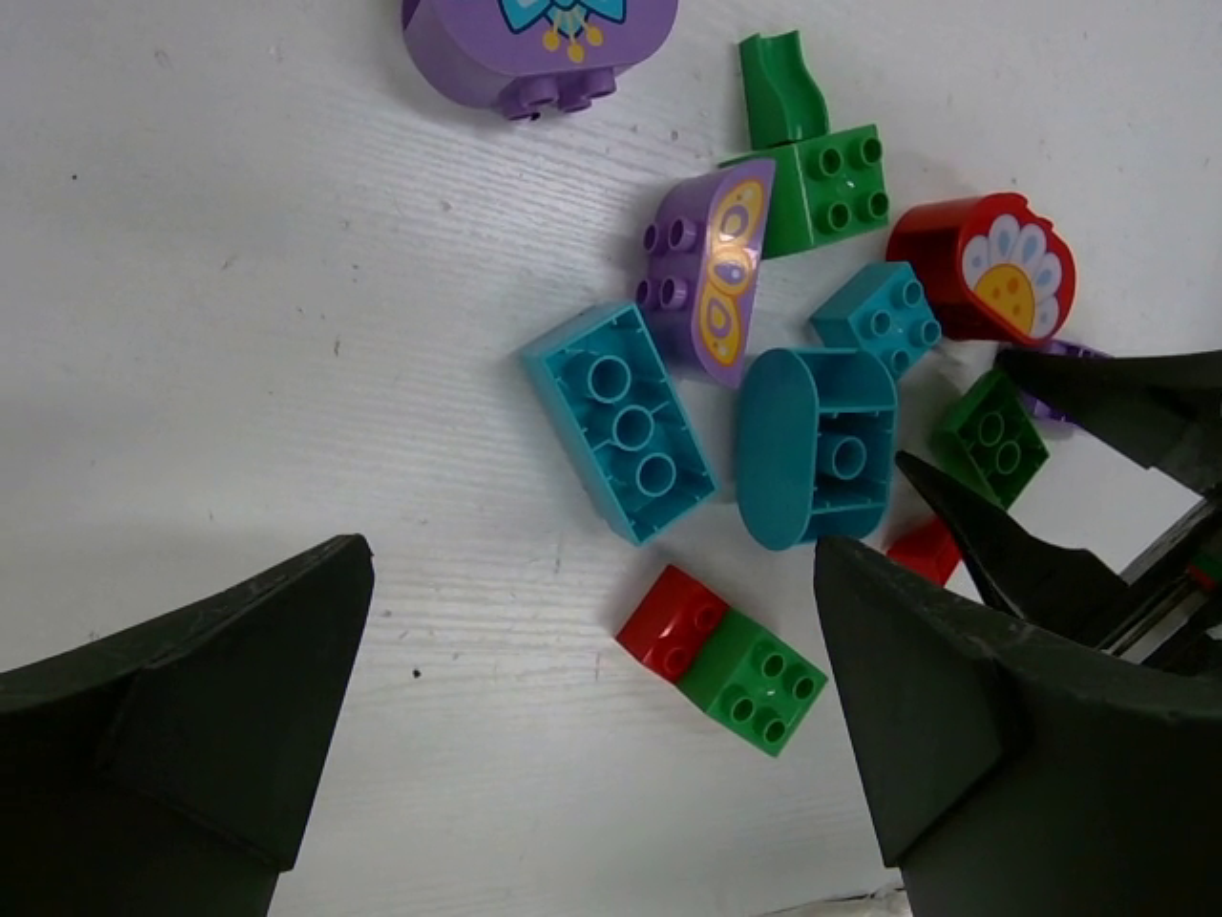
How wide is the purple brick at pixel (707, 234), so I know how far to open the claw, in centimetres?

It's about 3 centimetres across.

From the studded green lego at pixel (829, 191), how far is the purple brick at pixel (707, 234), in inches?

Estimated: 2 inches.

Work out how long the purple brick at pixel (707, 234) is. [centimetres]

close to 5 centimetres

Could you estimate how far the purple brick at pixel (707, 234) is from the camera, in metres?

About 0.20 metres.

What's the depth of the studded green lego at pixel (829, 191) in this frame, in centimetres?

It's about 23 centimetres away.

